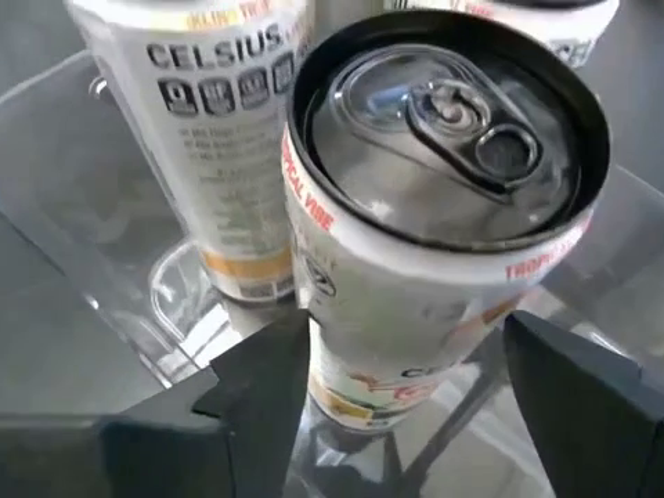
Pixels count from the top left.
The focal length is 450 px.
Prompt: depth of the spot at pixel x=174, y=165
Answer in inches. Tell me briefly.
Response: From the viewpoint of this photo, the spot at pixel x=174, y=165 is 4.9 in away.

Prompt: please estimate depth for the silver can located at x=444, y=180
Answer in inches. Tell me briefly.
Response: Looking through the camera, the silver can located at x=444, y=180 is about 2.8 in away.

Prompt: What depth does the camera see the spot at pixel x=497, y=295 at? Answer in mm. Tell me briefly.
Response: The depth of the spot at pixel x=497, y=295 is 73 mm.

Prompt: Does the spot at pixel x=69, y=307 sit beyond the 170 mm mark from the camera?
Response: Yes

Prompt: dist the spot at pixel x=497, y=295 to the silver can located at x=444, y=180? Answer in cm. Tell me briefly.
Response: From the spot at pixel x=497, y=295 to the silver can located at x=444, y=180 it is 2.1 cm.

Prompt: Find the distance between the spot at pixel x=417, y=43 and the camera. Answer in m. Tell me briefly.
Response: Looking through the camera, the spot at pixel x=417, y=43 is about 0.085 m away.

